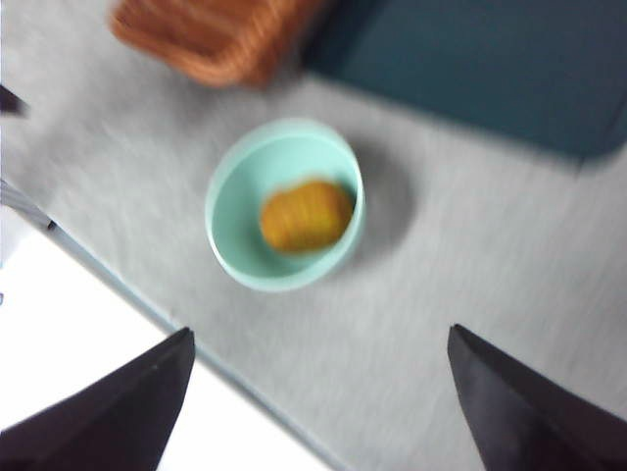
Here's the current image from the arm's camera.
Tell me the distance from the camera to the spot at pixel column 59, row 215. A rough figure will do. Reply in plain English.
Approximately 18 inches.
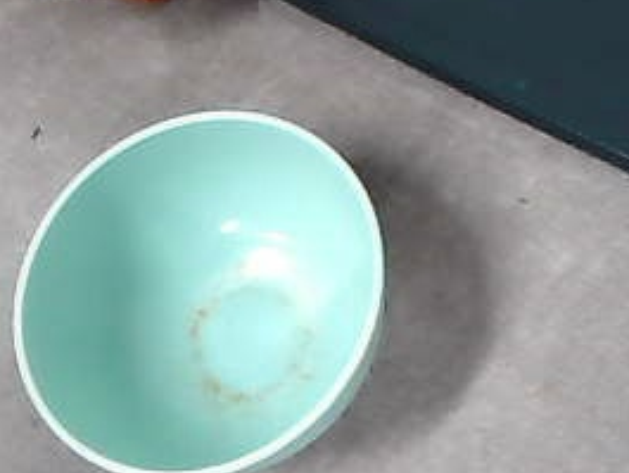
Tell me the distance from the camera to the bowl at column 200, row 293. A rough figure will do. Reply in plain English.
Approximately 15 inches.
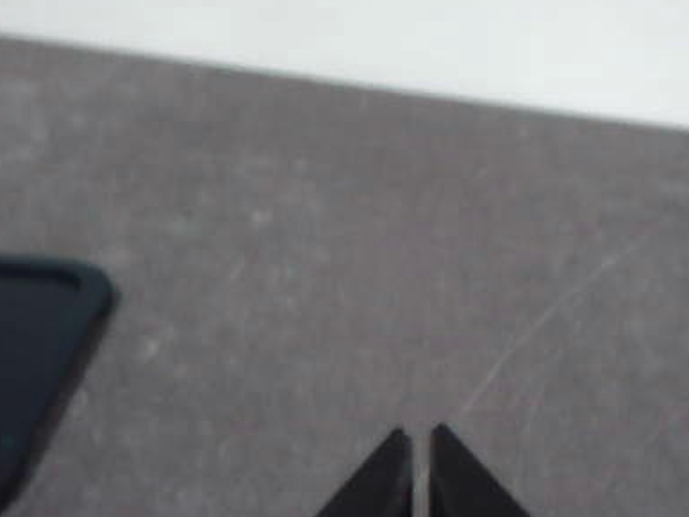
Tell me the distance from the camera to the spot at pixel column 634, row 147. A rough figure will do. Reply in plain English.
Approximately 25 inches.
